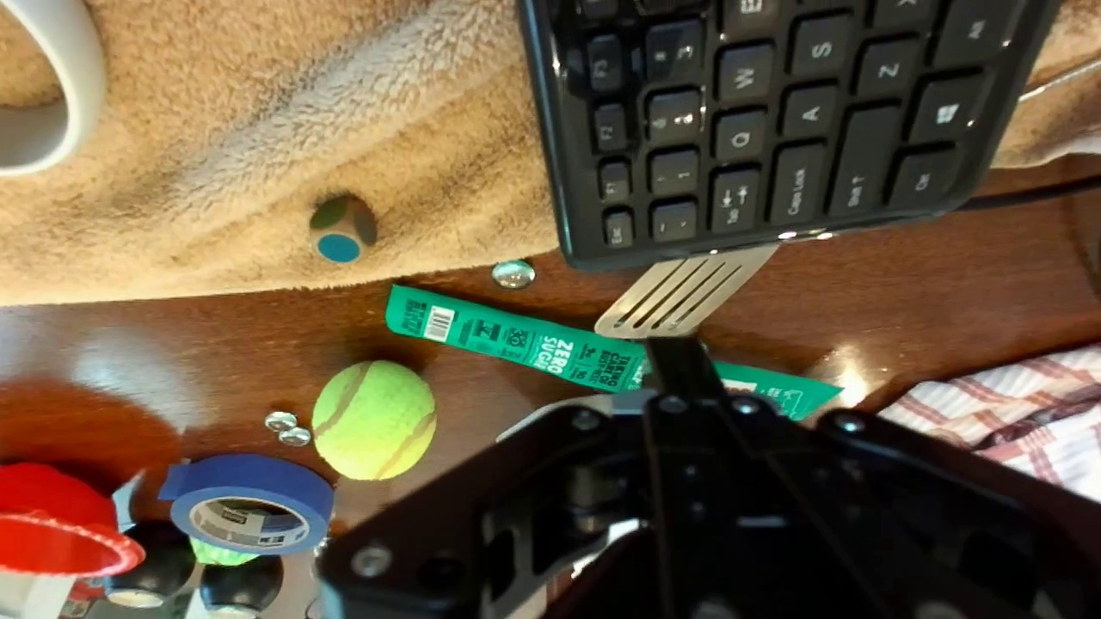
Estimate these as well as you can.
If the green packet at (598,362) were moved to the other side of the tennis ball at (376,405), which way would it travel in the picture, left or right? left
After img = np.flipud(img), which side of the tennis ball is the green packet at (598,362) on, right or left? right
